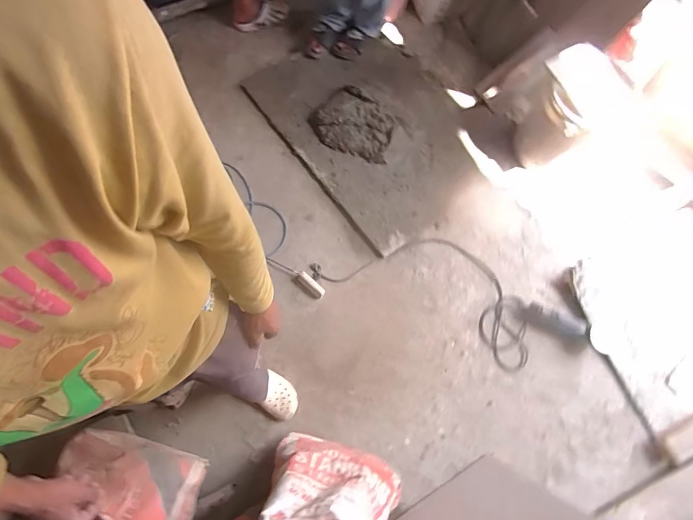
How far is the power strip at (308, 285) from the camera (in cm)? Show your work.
Edges: (295, 273), (322, 297)
Physical span ≈ 12.8 cm
Span in the image = √((322 − 295)² + (297 − 273)²) = 36 px
Focal length ≈ 400 px
Distance = focal length × physical span / span in the image = 400 × 12.8 / 36 = 142.2 cm
